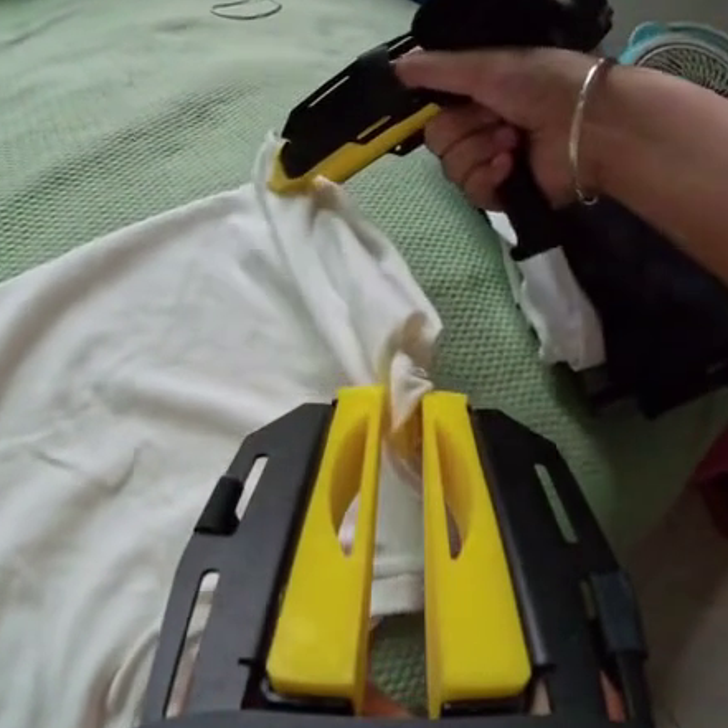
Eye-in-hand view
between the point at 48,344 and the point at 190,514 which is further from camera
The point at 48,344.
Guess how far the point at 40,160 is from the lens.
Approx. 38.5 cm.
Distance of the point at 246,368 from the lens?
Approx. 31.8 cm.
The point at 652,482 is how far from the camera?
Approx. 36.3 cm.
